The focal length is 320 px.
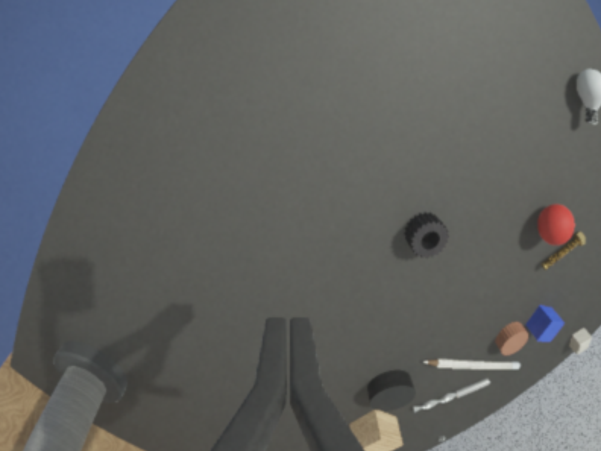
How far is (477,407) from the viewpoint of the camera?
1.129 feet

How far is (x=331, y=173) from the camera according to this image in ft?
0.652

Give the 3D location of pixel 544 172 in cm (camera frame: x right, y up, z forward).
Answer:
(19.2, 4.1, 20.0)

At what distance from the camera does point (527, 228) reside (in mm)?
222

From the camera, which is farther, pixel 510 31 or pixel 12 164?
pixel 12 164

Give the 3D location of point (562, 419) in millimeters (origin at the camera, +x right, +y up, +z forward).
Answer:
(586, -426, 450)

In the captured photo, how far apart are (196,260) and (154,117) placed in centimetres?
10.5

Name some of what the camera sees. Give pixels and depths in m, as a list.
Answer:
- bulb (591, 93): 0.151 m
- ball (556, 225): 0.191 m
- cap (512, 337): 0.259 m
- pencil (472, 365): 0.284 m
- cylinder (390, 391): 0.272 m
- cube (377, 433): 0.294 m

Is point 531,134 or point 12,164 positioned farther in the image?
point 12,164

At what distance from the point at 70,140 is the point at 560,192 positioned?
1161 mm

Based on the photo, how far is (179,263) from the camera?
22.5 cm

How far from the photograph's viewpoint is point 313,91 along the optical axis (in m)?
0.176

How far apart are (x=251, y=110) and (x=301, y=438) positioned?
1.244 feet

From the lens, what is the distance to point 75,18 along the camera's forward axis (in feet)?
2.134

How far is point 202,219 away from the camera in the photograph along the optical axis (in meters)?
0.210

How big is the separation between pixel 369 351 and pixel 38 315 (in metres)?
0.342

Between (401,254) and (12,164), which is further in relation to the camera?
(12,164)

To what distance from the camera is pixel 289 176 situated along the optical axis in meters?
0.199
